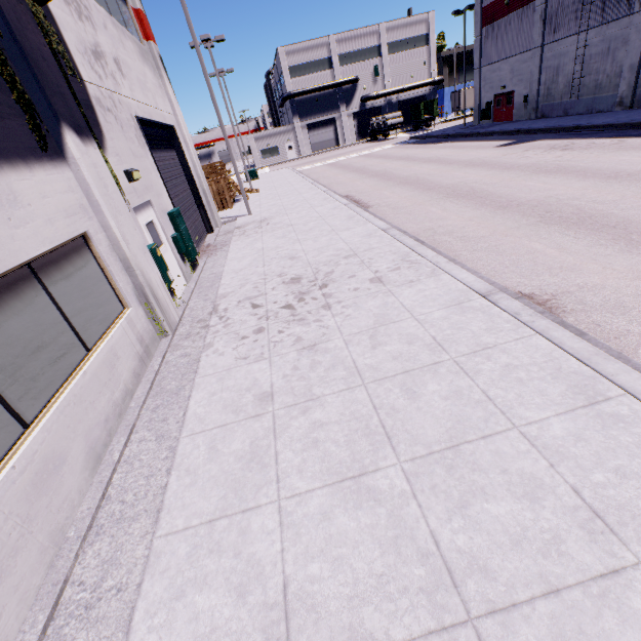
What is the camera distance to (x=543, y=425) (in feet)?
10.9

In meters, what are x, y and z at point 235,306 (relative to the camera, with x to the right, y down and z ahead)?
(-1.95, -0.34, 7.53)

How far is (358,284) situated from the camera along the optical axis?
23.3ft

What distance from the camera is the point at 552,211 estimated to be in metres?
9.02

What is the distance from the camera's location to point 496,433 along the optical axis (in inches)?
132

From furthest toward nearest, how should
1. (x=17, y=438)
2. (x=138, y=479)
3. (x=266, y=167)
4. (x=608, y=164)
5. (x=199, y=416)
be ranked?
(x=266, y=167) > (x=608, y=164) > (x=199, y=416) > (x=138, y=479) > (x=17, y=438)

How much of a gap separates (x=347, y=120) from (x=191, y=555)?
63307 mm

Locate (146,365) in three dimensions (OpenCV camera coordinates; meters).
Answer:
(-3.24, 0.83, 6.11)

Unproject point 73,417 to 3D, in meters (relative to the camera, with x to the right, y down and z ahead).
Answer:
(-3.03, 1.19, 4.05)

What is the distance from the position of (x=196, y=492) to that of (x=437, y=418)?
2.73 meters

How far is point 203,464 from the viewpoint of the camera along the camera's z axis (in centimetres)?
383

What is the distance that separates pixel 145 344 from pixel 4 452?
10.4ft

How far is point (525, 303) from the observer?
5510 mm

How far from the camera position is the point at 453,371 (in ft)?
13.9

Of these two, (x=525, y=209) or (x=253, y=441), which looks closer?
(x=253, y=441)

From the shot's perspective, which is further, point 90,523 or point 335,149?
point 335,149

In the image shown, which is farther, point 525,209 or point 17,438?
point 525,209

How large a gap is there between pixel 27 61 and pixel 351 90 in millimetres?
59759

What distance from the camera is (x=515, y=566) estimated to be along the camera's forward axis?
241 cm

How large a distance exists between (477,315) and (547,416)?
2.09 m

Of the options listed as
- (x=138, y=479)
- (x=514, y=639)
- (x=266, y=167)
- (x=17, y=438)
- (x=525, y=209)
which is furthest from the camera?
(x=266, y=167)

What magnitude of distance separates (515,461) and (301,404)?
2.43m

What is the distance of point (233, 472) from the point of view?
3646 millimetres
